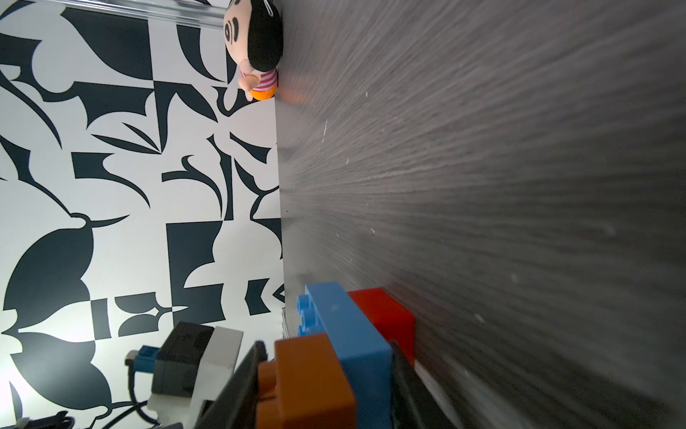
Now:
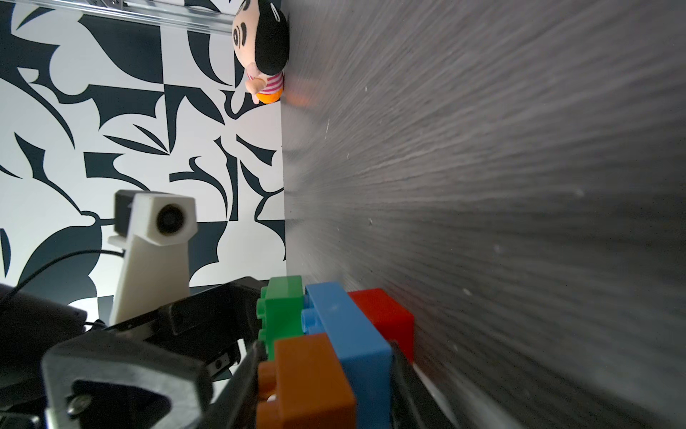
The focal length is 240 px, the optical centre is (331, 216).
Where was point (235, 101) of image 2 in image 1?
[228, 97]
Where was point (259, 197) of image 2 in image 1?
[255, 196]
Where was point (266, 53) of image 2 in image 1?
[259, 50]
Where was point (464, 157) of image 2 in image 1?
[476, 177]
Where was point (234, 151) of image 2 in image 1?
[227, 149]
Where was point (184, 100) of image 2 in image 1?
[175, 97]
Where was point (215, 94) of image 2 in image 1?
[207, 91]
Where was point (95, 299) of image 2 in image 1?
[89, 303]
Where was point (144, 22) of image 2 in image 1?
[131, 16]
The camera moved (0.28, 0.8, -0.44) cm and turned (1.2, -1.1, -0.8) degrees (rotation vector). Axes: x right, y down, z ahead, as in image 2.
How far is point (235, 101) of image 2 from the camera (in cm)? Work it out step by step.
Same point in image 1: (228, 97)
Lens distortion: small, but non-square pixels can throw off triangulation
Estimated depth ≈ 66.3 cm
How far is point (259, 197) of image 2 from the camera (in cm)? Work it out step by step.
Same point in image 1: (255, 196)
Lens distortion: small
With the camera's turn undone = (255, 196) rotated by (-1.2, 1.1, 0.8) degrees = (260, 200)
Disparity in y = 200 - 197 = 3 px, too small to triangulate
Estimated depth ≈ 69.3 cm
